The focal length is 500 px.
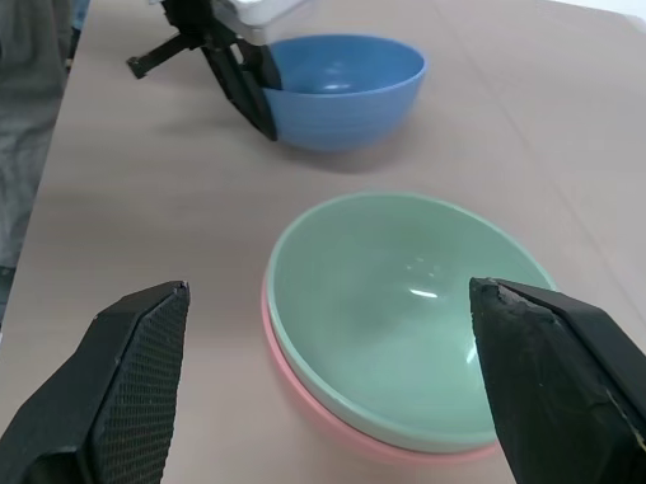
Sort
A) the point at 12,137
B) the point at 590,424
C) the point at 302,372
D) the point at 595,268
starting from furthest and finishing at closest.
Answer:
the point at 12,137
the point at 595,268
the point at 302,372
the point at 590,424

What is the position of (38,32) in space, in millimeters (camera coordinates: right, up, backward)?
(-454, 337, -763)

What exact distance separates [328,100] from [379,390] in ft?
0.574

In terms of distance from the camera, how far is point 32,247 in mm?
267

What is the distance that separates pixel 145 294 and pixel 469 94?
1.570ft

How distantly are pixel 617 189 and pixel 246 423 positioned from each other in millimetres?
394

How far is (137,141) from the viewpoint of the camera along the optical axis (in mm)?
338

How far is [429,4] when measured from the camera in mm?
648

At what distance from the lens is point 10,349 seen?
0.229 meters

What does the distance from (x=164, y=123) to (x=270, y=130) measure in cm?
8.1

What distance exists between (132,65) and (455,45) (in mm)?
393

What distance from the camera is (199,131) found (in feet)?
1.174

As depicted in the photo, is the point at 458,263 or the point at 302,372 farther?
the point at 458,263

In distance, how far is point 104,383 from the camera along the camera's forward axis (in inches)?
2.41

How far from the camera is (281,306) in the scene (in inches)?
9.29

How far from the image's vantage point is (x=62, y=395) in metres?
0.060

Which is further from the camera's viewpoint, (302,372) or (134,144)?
(134,144)

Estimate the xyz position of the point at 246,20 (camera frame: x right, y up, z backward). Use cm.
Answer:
(-3.6, 10.4, -23.2)

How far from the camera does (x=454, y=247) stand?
0.914 ft

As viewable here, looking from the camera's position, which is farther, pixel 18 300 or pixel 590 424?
pixel 18 300

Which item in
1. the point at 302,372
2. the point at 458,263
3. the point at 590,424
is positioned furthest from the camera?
the point at 458,263

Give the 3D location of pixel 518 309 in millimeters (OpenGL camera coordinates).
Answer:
(32, -11, -84)

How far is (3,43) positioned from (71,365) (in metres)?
0.867
